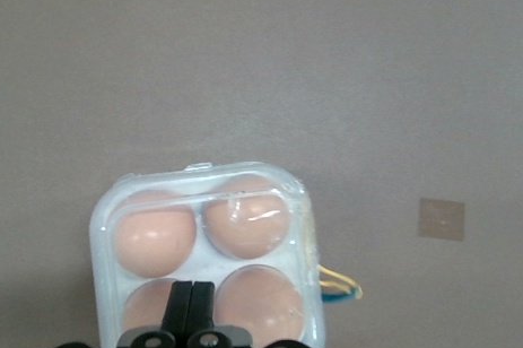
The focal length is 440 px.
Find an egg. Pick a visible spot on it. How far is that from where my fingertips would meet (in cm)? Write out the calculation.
Where the fingertips would meet: at (192, 307), depth ≈ 16.4 cm
Egg: at (258, 299), depth ≈ 19.5 cm
Ahead = object depth - fingertip depth = 19.5 - 16.4 = 3.1 cm
Right of the fingertips ≈ 2.7 cm
Down from the fingertips ≈ 0.8 cm
Distance = sqrt(ahead^2 + right^2 + down^2) = sqrt(3.1^2 + 2.7^2 + 0.8^2) = 4.2 cm
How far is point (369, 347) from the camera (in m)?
0.246
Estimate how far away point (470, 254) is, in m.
0.259
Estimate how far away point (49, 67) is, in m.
0.250
